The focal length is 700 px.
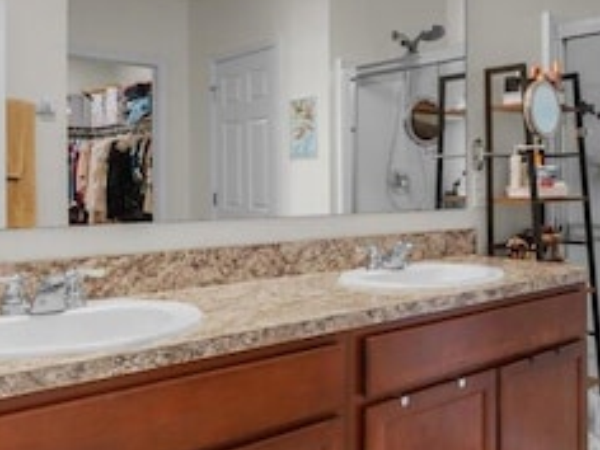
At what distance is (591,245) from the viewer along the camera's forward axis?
256cm

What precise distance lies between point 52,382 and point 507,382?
1137 mm

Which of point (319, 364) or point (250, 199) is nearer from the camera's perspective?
point (319, 364)

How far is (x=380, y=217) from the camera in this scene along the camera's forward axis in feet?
7.79

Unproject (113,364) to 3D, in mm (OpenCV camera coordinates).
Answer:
(-284, 224, 1278)

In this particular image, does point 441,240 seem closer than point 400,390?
No

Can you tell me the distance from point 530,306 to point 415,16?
1.11 meters

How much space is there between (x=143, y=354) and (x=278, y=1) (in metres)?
1.20

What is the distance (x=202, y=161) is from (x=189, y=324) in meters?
0.67

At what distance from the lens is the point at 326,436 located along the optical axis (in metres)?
1.54

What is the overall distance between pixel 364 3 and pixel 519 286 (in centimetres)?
106

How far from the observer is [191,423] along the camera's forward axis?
1363 millimetres

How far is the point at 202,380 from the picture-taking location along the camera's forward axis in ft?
4.48

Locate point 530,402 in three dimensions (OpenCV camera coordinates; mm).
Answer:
(652, 508, 1928)

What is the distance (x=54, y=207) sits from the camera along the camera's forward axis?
1.82m

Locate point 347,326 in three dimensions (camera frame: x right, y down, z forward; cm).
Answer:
(11, 22, 155)

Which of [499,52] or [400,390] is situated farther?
[499,52]

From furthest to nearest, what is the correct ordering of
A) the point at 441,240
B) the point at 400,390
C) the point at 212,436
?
the point at 441,240 → the point at 400,390 → the point at 212,436

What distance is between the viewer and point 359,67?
7.45 ft

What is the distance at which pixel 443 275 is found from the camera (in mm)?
2171

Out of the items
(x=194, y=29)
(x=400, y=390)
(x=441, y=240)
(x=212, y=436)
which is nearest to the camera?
(x=212, y=436)

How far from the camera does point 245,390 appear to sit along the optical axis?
1.42m

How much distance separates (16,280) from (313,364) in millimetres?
656
